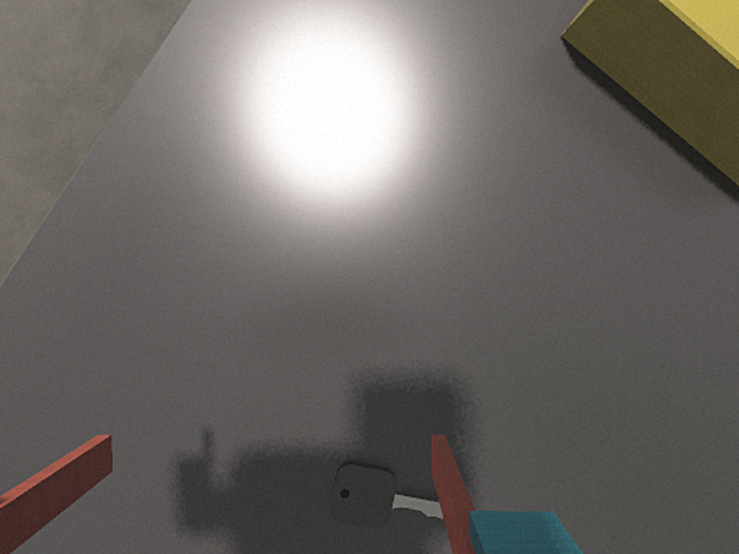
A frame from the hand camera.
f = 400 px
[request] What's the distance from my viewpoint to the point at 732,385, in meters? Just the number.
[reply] 0.168
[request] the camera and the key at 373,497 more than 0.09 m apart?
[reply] yep
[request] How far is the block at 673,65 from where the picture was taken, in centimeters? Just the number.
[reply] 13.4
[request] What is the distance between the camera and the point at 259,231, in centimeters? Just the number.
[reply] 16.0
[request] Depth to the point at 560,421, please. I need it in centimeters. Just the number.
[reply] 16.8
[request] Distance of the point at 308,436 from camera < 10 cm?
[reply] nope
